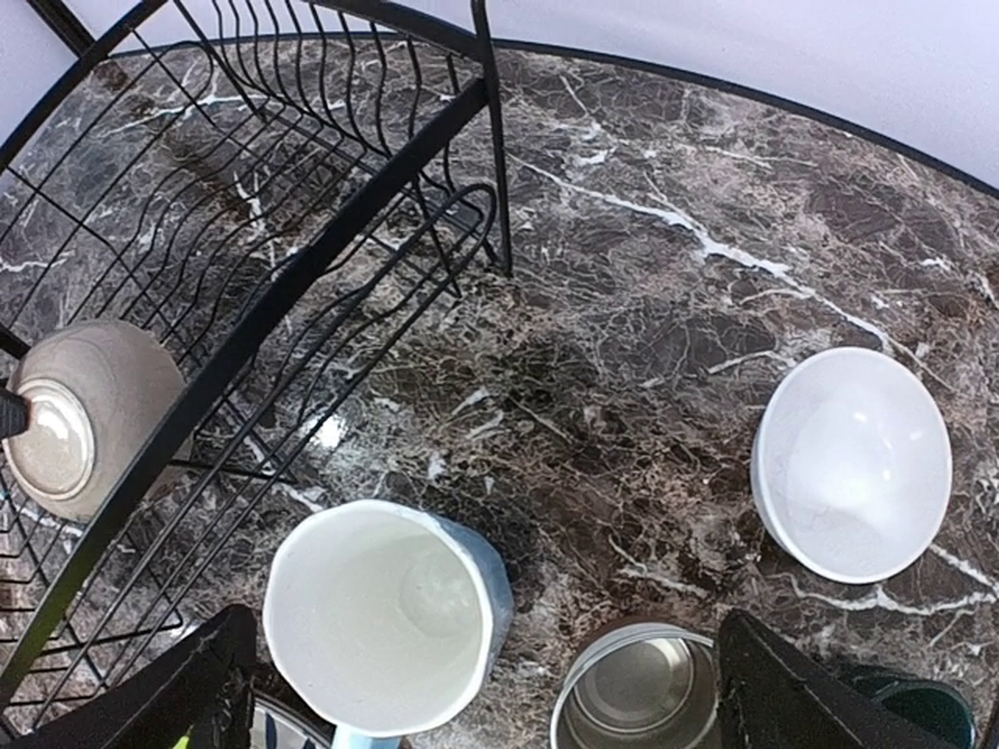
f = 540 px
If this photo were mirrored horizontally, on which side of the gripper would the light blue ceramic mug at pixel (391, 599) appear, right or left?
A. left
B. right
B. right
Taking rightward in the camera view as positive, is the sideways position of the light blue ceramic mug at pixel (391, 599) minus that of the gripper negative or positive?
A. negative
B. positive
A. negative
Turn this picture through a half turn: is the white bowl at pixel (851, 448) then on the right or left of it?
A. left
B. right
A. left
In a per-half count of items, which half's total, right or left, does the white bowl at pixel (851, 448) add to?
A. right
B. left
A. right
